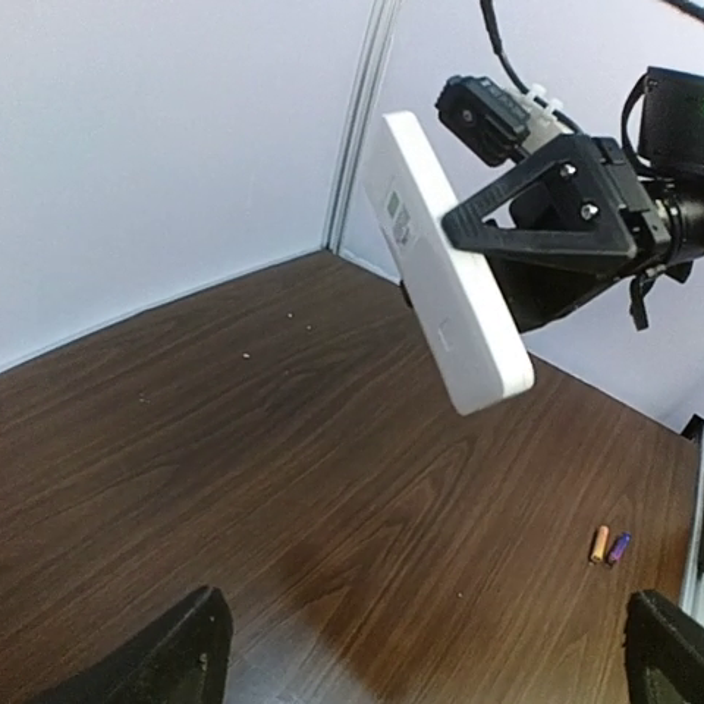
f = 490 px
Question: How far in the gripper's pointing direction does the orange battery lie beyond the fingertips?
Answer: Still 26.5 centimetres.

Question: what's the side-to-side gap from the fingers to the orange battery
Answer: Just about 17.0 centimetres right.

